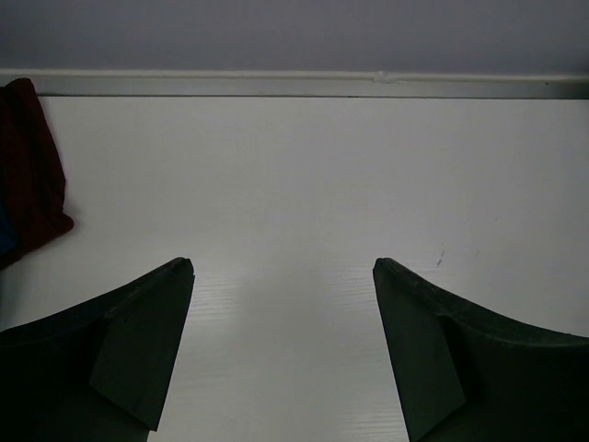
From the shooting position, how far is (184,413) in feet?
1.112

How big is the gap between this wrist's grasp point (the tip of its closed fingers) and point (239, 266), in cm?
22.5

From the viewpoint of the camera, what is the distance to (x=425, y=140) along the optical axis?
1.336 ft

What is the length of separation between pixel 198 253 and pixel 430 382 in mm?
305

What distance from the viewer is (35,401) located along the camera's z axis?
2.48 inches

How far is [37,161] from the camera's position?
1.161ft

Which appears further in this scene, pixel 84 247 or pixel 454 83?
pixel 454 83

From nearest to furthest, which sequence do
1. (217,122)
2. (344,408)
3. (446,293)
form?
(446,293), (344,408), (217,122)

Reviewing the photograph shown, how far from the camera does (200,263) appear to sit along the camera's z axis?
1.197 ft

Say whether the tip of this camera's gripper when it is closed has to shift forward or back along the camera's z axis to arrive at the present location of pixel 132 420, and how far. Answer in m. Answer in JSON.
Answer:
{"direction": "back", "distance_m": 0.052}

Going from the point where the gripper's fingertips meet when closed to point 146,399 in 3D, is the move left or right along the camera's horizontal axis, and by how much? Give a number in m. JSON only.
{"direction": "left", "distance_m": 0.039}

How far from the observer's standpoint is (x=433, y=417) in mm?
91

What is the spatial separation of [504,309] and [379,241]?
15.0 cm

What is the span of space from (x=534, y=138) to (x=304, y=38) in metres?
0.289

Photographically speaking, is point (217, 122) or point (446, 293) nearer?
point (446, 293)

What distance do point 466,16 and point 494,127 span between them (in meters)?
0.131

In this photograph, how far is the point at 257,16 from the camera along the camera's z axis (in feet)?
1.125

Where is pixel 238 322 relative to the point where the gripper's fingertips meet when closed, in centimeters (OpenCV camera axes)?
(-5.2, 8.0, 20.7)

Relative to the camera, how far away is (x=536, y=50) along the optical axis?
15.70 inches

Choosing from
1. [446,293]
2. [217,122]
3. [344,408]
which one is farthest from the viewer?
[217,122]

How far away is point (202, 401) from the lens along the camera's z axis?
13.46 inches

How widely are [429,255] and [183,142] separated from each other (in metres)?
0.290

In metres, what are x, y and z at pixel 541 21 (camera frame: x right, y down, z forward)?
(0.244, -0.204, 0.356)

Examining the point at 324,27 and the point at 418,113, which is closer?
the point at 324,27

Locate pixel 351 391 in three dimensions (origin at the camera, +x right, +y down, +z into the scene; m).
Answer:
(0.053, 0.163, 0.352)

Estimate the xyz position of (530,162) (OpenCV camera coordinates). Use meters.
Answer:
(0.269, -0.073, 0.411)
